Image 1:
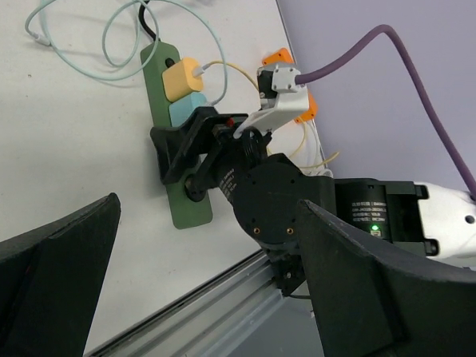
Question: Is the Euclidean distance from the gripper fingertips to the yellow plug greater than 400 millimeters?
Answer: no

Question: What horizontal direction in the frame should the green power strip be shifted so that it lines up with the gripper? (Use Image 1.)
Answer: right

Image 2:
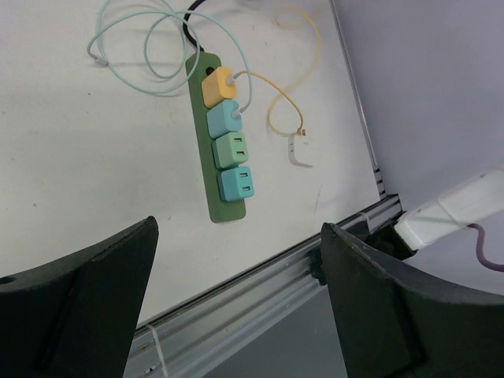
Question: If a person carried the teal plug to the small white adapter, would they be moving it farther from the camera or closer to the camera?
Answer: farther

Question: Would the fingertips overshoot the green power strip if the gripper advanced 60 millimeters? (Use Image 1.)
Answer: no

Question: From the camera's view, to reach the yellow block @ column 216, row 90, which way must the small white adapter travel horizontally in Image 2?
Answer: left

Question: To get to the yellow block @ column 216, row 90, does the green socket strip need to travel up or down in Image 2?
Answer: up

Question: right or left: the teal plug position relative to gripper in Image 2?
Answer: left

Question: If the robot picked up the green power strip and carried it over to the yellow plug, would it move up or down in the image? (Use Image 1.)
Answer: up

